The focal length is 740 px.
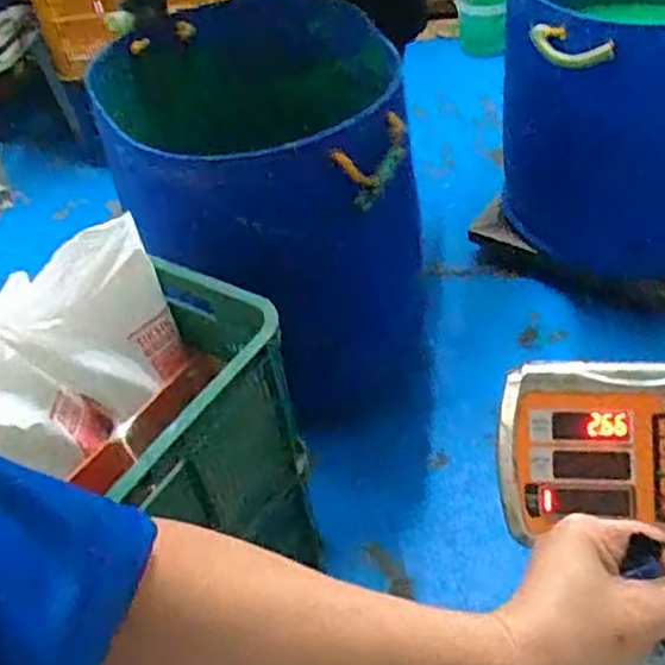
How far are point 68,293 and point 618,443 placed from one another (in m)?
0.682

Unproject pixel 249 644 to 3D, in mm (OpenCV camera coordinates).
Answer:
(-36, 137, 342)

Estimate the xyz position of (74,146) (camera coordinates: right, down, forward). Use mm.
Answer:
(-795, -575, 2273)

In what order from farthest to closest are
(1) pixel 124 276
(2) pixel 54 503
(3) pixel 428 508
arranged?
1. (3) pixel 428 508
2. (1) pixel 124 276
3. (2) pixel 54 503

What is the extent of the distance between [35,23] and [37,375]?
4.520ft

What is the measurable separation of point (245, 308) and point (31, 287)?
27.3cm

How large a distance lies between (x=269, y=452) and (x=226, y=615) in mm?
725

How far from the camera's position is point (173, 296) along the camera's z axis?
40.94 inches

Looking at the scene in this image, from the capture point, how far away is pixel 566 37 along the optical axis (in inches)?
52.73

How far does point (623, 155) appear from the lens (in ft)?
5.476

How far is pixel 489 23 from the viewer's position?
2.339 m

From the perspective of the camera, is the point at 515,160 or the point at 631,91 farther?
the point at 515,160

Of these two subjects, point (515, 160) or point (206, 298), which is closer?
point (206, 298)

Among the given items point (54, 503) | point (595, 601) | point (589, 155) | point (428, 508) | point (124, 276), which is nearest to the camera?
point (54, 503)

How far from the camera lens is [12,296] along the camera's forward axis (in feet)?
3.156

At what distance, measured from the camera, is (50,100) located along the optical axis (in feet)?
7.081

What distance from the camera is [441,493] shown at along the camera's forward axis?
1496mm

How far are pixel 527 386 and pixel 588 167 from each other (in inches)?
46.12

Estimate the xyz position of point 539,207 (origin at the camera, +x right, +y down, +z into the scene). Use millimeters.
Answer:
(508, -308, 1785)

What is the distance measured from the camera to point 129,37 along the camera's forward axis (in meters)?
1.423

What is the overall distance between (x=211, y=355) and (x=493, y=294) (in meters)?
0.955

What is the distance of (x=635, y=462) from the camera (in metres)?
0.673

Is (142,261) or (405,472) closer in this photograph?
(142,261)
